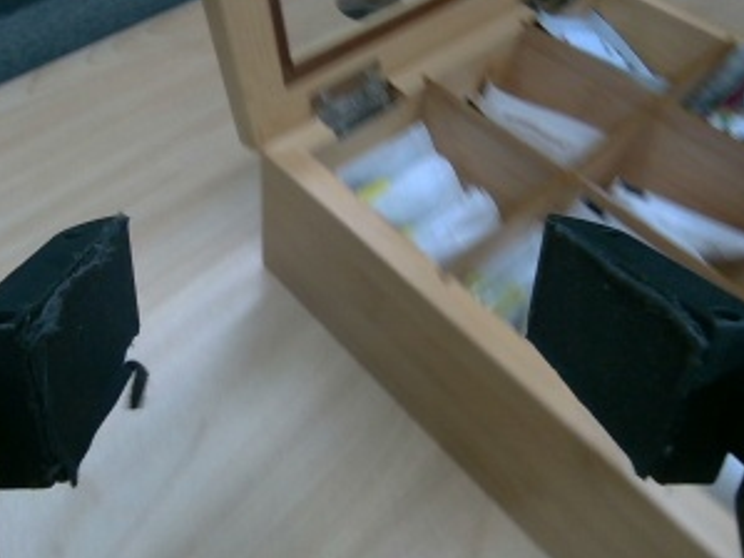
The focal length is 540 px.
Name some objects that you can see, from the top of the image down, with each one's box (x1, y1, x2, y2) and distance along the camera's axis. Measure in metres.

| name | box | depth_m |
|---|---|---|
| white packet | [537, 10, 669, 92] | 0.272 |
| white packet | [473, 82, 605, 167] | 0.241 |
| white packet | [336, 122, 435, 189] | 0.228 |
| white packet | [358, 152, 465, 229] | 0.226 |
| white packet | [406, 187, 500, 264] | 0.215 |
| white packet | [468, 227, 542, 334] | 0.192 |

